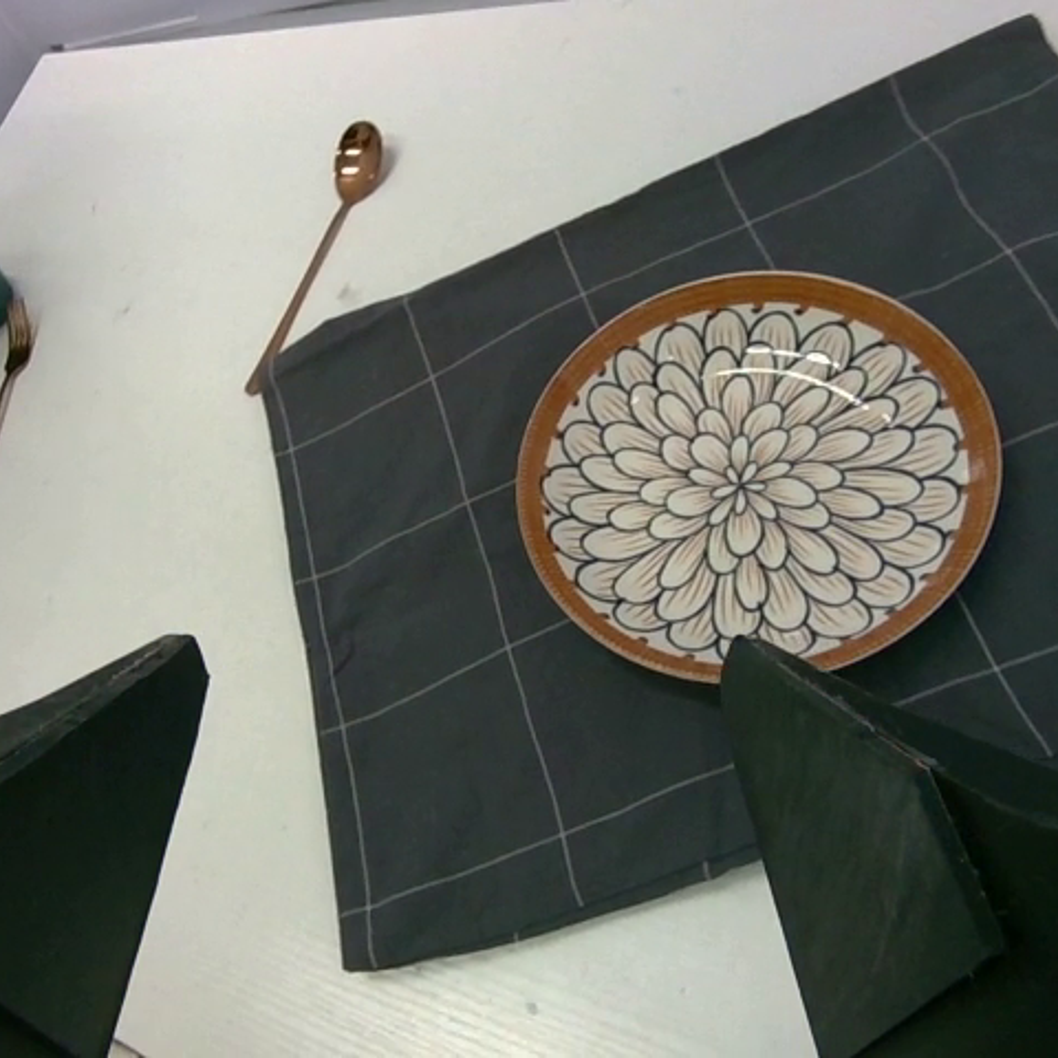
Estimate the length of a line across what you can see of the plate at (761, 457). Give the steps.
Physical size ≈ 20.3 cm
Opposite edges: (519, 499), (999, 448)
Apparent size = √((999 − 519)² + (499 − 448)²) = 483 px
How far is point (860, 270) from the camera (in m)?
0.43
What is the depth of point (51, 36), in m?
0.87
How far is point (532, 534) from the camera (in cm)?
40.9
